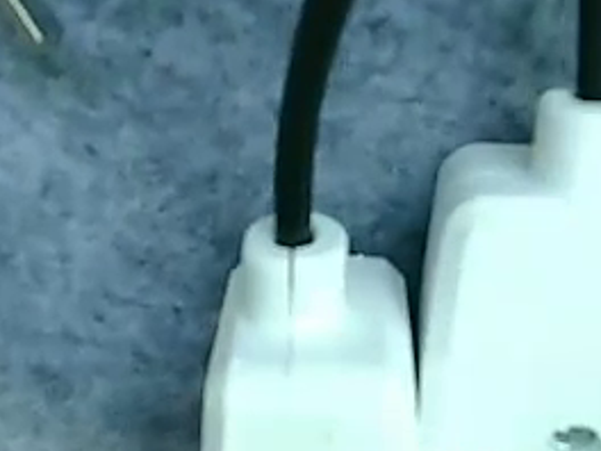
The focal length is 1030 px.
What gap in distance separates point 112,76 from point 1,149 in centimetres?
1.4

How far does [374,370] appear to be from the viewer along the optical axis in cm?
9.4

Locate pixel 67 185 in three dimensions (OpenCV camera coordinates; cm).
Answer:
(-2.4, -0.4, 10.5)

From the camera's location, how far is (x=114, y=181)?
10.5 cm

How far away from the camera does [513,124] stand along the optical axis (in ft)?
0.33

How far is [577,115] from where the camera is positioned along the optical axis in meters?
0.09

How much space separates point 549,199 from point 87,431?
60mm

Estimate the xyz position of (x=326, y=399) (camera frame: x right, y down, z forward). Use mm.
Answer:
(2, 16, 93)

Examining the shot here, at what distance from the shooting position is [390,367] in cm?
9.4

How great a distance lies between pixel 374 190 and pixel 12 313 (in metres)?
0.04

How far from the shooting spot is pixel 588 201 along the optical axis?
0.09m

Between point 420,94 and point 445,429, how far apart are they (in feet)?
0.11

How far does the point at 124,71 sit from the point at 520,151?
0.04 metres

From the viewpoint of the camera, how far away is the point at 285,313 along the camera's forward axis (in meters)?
0.10

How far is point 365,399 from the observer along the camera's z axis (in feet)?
0.30

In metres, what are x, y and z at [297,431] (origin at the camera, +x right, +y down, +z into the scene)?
(0.000, 0.019, 0.094)

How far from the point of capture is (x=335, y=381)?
9.3 centimetres
